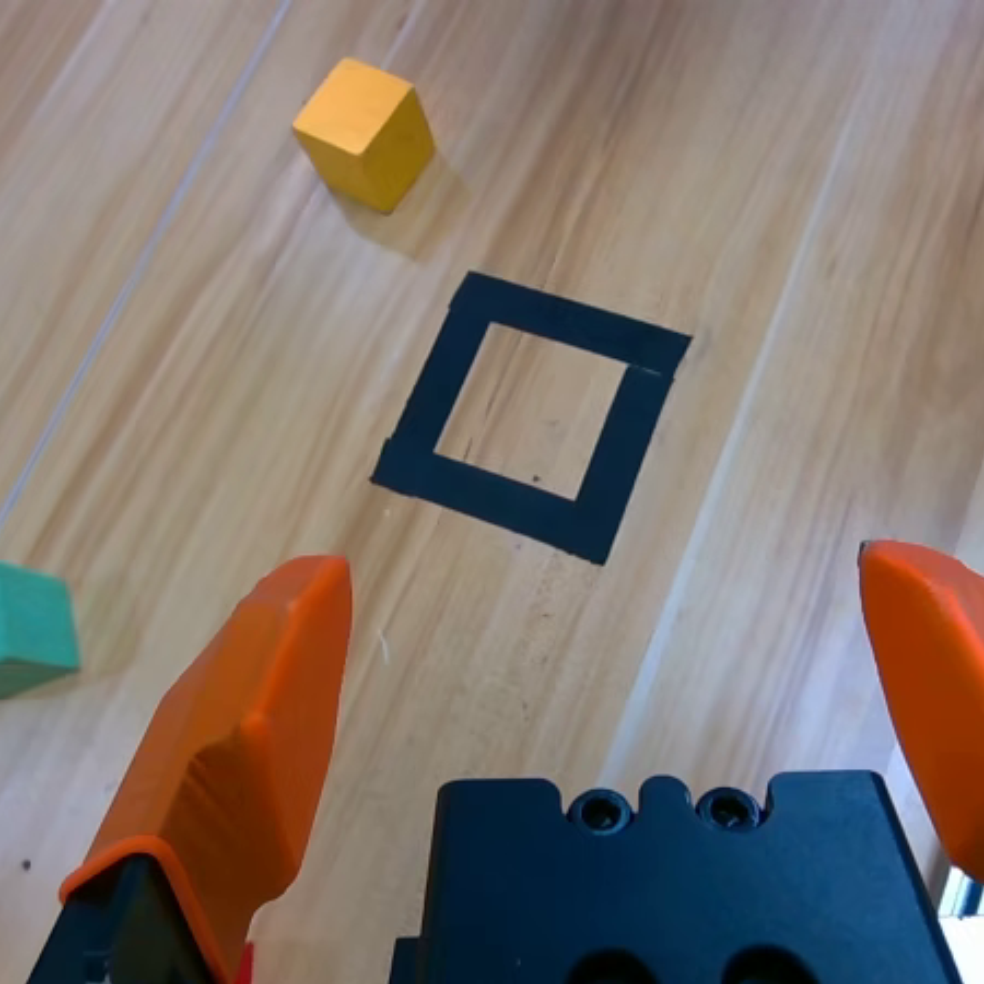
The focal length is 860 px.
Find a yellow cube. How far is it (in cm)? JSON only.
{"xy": [364, 130], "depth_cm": 35.3}
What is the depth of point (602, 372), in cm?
35.1
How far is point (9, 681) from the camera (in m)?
0.335
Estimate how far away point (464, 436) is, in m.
0.352
